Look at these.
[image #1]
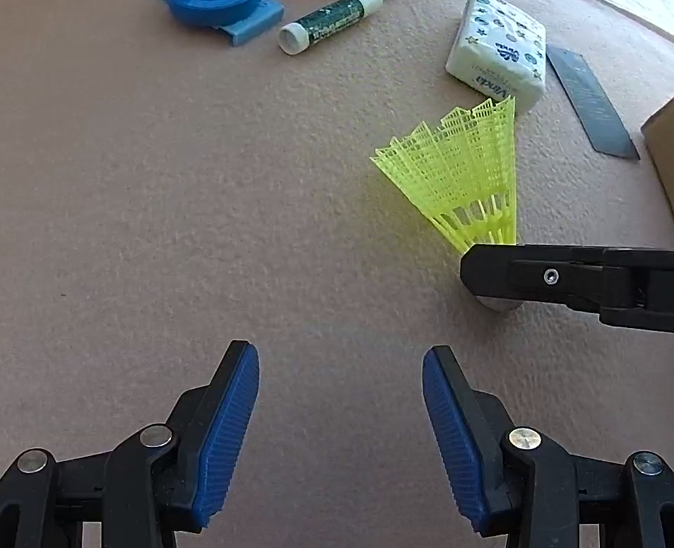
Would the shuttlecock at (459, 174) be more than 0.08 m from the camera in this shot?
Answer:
Yes.
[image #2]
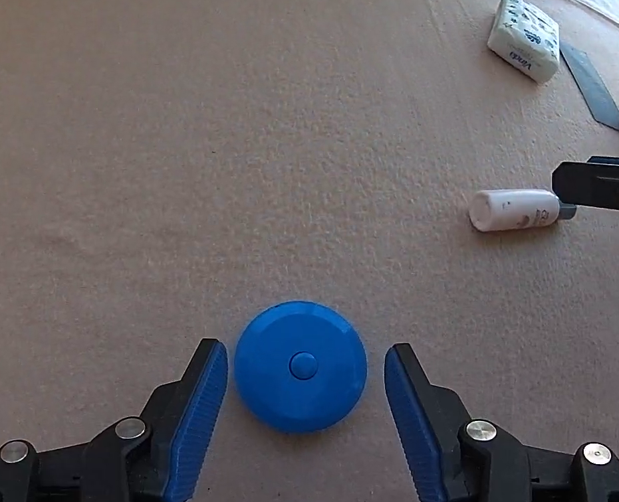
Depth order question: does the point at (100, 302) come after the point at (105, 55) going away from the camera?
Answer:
No.
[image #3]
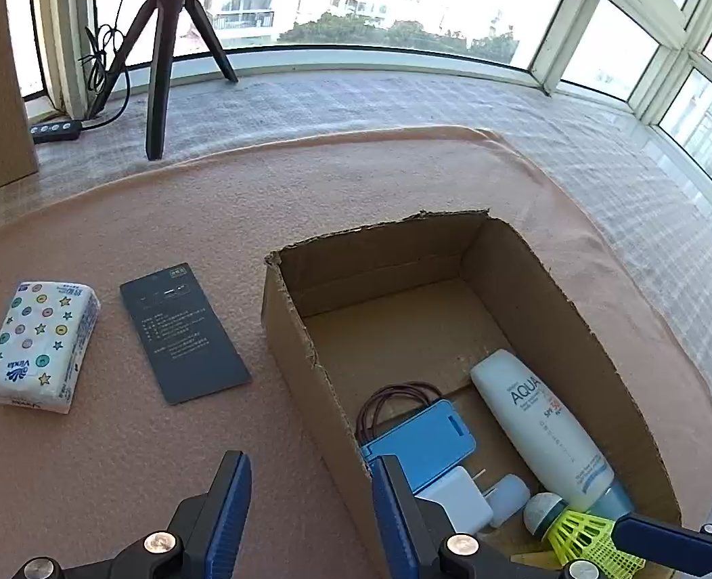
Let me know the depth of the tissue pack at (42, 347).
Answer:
Depth: 0.177 m.
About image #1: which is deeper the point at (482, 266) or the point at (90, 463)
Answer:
I think the point at (482, 266).
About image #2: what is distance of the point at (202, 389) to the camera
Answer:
Around 0.095 m.
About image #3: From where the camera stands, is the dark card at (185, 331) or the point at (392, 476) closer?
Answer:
Closer: the point at (392, 476)
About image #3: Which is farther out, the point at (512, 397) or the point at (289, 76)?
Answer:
The point at (289, 76) is more distant.
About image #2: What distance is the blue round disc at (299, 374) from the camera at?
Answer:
Close to 0.145 m.
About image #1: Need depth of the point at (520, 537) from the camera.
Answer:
Approximately 0.054 m.
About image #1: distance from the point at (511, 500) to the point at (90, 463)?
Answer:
Just about 0.079 m.
